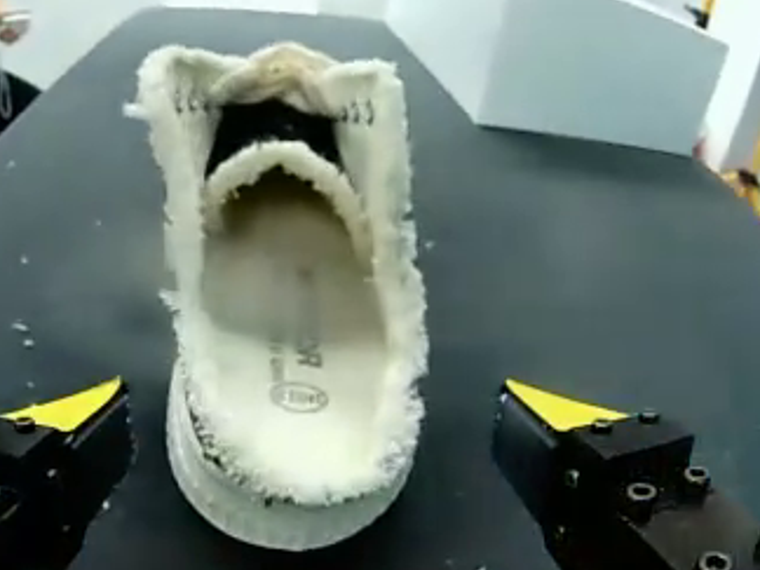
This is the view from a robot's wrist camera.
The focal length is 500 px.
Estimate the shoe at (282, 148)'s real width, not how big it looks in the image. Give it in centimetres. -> 7.1
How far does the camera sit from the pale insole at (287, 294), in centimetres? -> 17.2
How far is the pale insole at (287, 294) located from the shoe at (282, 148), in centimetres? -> 5.0
